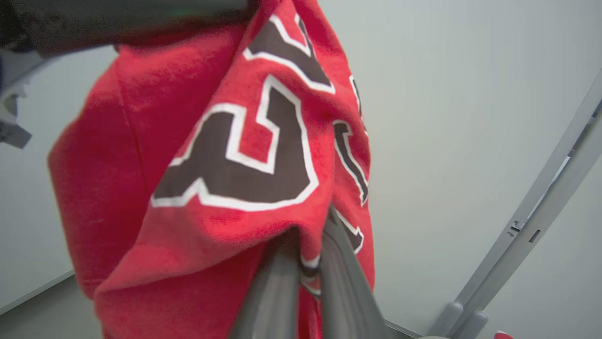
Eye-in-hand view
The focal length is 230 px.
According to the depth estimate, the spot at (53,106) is 41.5 cm from the camera.
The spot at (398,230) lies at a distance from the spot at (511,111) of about 35.9 cm.
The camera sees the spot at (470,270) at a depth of 55.8 cm.
